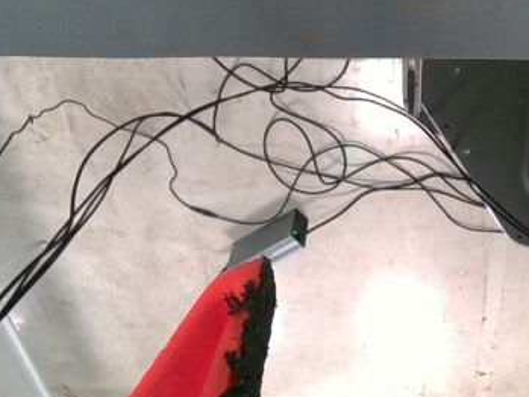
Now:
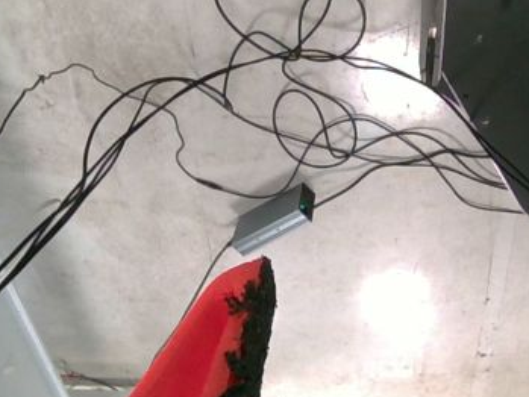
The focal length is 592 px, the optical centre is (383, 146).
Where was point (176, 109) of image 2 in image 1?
[168, 140]
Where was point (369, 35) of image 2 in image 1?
[354, 63]
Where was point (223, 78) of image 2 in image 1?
[212, 110]
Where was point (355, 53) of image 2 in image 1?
[341, 82]
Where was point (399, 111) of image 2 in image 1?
[388, 136]
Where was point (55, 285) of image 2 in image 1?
[55, 313]
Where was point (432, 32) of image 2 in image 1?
[412, 64]
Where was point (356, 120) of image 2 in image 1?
[346, 146]
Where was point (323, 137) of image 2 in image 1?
[313, 163]
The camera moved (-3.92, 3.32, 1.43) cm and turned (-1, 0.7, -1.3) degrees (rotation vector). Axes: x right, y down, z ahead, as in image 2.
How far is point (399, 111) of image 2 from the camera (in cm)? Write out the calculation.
Same point in image 1: (388, 136)
Lens distortion: small
With the camera's turn undone = (388, 136) rotated by (1, -0.7, 1.3) degrees = (381, 126)
Shift in x = 381 - 399 = -18 px
Pixels from centre = 381 - 383 = -2 px
Depth = (focal length * move right - pixels from centre * move ahead) / shift = (592 * (-3.92) - (-2) * 1.43) / (-18) = (-2320.64 - (-2.86)) / (-18) = -2317.78 / (-18) = 128.8 cm
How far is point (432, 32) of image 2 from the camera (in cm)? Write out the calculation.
Same point in image 1: (412, 64)
Lens distortion: small
With the camera's turn undone = (412, 64) rotated by (1, -0.7, 1.3) degrees = (407, 54)
Shift in x = 407 - 432 = -25 px
Pixels from centre = 407 - 383 = 24 px
Depth = (focal length * move right - pixels from centre * move ahead) / shift = (592 * (-3.92) - 24 * 1.43) / (-25) = (-2320.64 - 34.32) / (-25) = -2354.96 / (-25) = 94.2 cm
